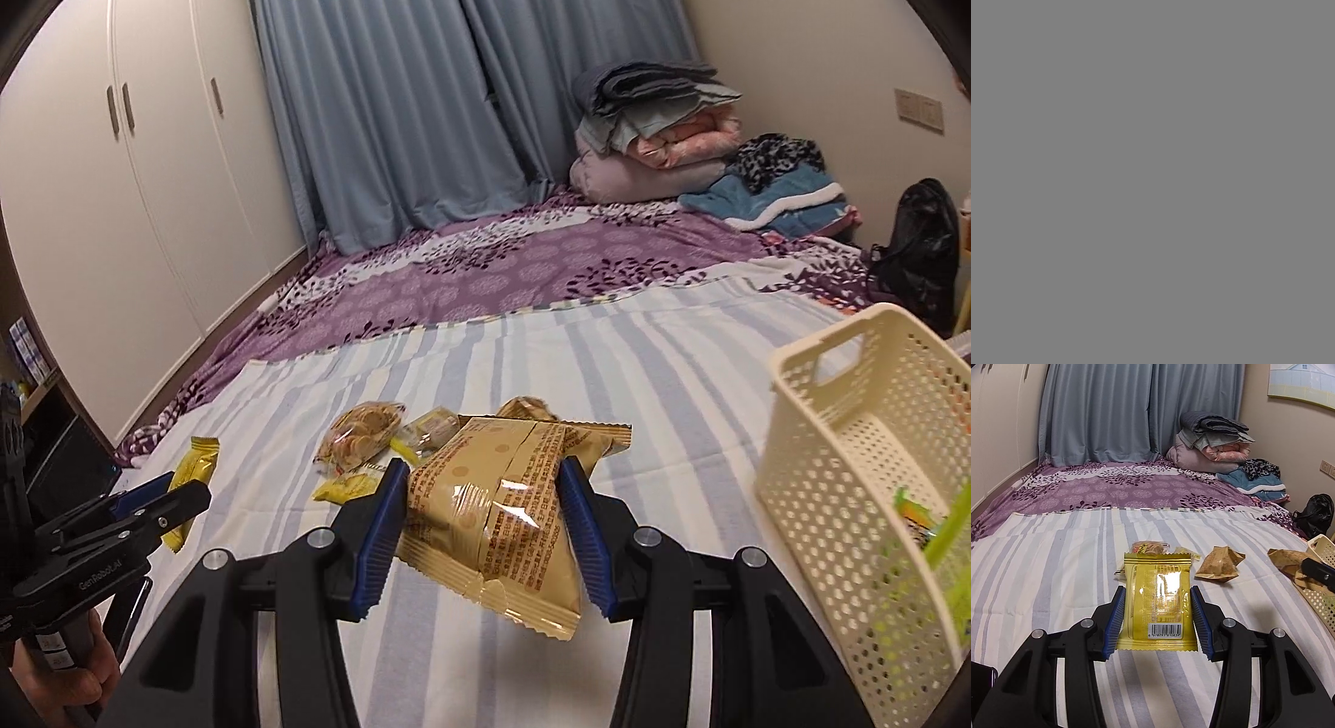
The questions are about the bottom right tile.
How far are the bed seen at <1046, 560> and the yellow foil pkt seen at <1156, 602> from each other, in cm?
I get 31.7 cm.
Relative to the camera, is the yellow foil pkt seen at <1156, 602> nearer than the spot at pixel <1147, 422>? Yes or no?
yes
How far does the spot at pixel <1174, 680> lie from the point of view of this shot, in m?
Approximately 0.168 m.
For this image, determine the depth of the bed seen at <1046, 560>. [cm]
32.1 cm, roughly.
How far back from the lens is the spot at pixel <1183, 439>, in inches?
The depth is 49.4 in.
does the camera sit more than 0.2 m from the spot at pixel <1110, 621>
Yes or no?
no
